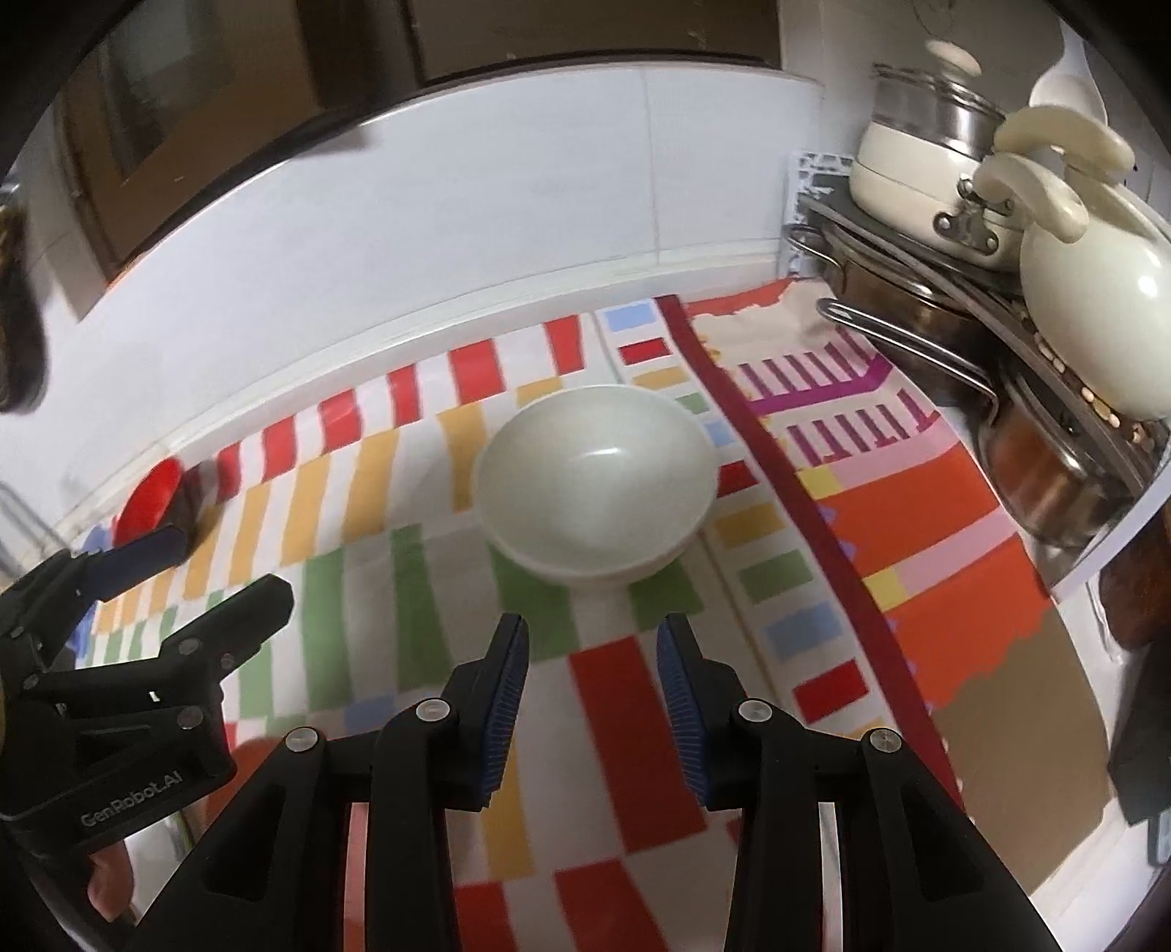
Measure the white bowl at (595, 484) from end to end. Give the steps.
True span ≈ 11.9 cm
Edges: (473, 485), (716, 485)
Span in pixels = 716 − 473 = 243 px
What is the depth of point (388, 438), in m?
0.323
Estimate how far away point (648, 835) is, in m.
0.158
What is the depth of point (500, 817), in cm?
16.7
